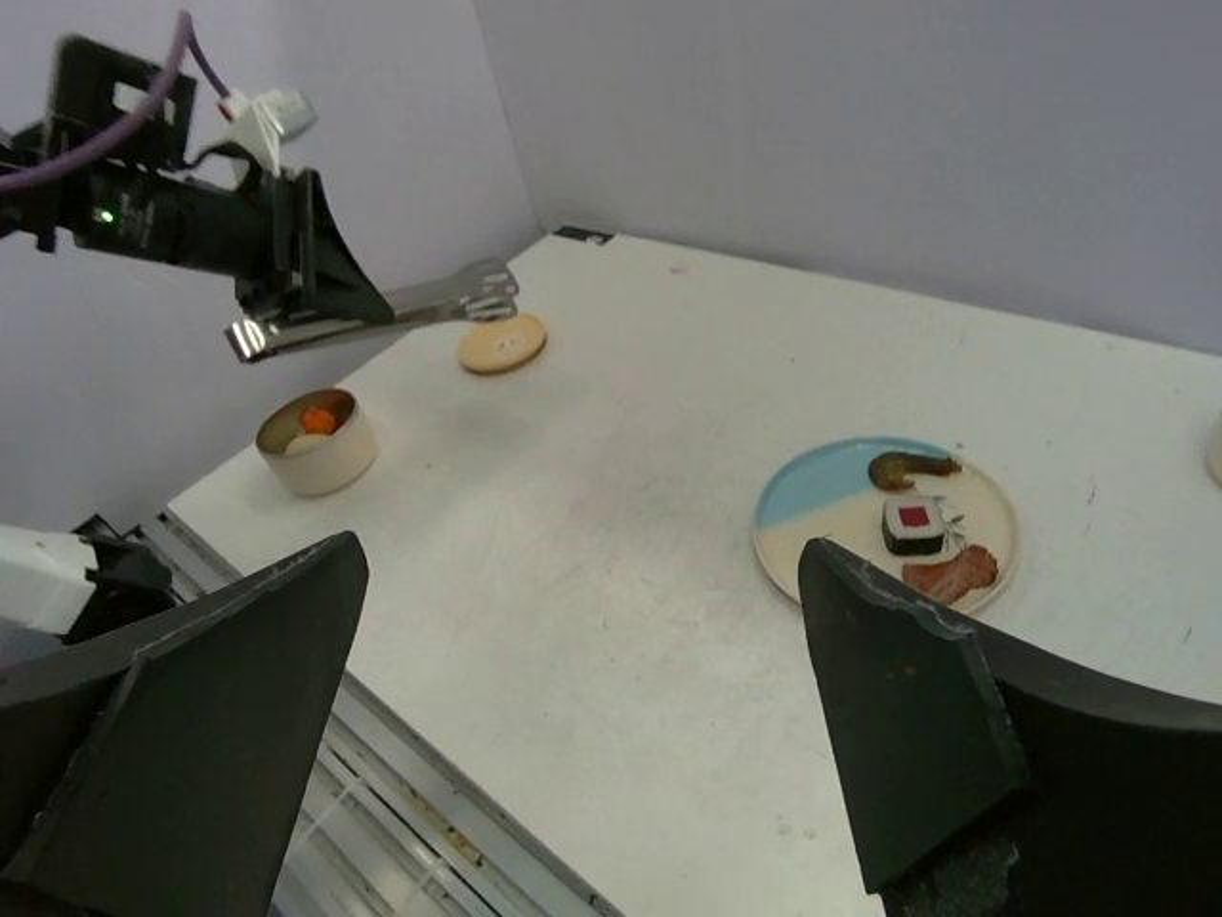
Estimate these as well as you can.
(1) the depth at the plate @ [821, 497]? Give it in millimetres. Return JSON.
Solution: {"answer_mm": 655}
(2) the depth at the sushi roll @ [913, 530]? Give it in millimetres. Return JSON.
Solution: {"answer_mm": 577}
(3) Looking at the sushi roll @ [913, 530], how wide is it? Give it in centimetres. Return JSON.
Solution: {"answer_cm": 4.6}
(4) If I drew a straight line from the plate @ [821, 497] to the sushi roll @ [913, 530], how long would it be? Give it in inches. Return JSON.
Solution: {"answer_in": 3.7}
